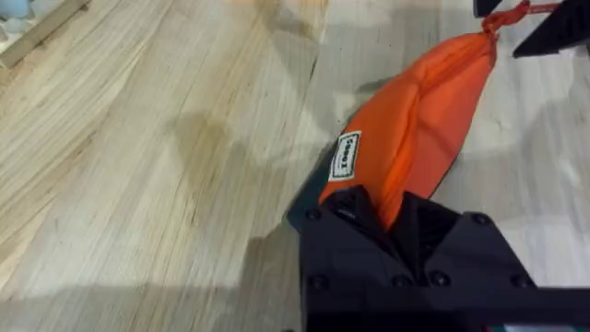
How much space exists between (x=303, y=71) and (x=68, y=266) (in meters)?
0.233

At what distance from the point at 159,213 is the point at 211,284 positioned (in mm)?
58

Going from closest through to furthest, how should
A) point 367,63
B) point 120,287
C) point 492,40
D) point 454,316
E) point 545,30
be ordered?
point 454,316
point 120,287
point 545,30
point 492,40
point 367,63

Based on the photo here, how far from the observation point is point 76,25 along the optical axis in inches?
10.28

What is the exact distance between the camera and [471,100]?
239mm

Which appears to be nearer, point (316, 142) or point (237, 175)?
point (237, 175)

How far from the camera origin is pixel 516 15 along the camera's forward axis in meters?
0.244

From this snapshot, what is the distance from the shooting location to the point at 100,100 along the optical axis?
0.242 m

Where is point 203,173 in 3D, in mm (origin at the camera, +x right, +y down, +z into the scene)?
(-64, 3, 243)

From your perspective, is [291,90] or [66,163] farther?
[291,90]

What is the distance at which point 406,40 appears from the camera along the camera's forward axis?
368 millimetres

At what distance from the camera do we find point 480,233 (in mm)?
122

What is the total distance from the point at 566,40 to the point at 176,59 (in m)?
0.278

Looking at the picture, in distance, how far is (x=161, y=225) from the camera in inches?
8.67

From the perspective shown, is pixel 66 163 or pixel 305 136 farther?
pixel 305 136

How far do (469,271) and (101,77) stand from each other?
26.4 cm

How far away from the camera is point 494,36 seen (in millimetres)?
258

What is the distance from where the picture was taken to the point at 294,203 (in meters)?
0.254

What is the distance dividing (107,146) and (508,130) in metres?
0.379

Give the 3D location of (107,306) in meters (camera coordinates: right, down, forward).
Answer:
(-0.107, 0.079, 0.194)

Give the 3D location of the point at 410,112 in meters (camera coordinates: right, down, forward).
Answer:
(0.069, -0.033, 0.197)

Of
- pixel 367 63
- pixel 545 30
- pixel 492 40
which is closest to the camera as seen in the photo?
pixel 545 30

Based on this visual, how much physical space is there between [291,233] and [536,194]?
257 mm
